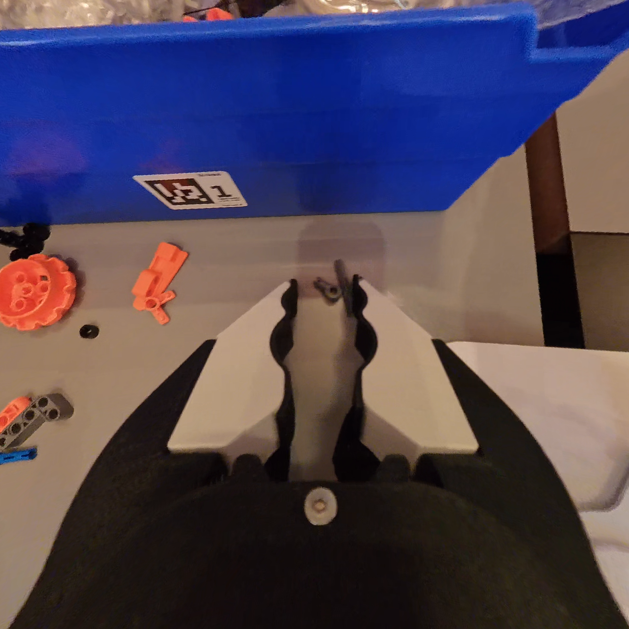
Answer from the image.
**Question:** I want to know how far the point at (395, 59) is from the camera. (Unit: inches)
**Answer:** Approx. 2.6 in.

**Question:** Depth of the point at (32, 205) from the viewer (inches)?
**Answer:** Approx. 5.6 in.

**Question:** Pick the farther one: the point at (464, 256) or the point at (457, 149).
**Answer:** The point at (464, 256).

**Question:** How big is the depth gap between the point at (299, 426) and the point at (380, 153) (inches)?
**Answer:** Approx. 1.5 in.

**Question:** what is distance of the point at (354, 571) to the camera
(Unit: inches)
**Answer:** Approx. 1.7 in.

